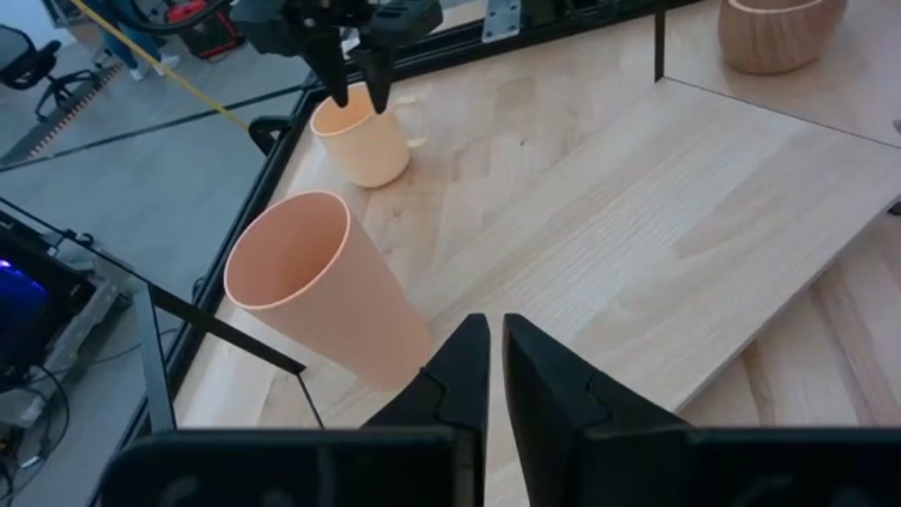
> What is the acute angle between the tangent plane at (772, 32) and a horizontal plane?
89°.
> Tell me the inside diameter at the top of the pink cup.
7 centimetres.
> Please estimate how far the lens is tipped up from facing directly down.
43°.
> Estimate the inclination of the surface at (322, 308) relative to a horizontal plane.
89°.
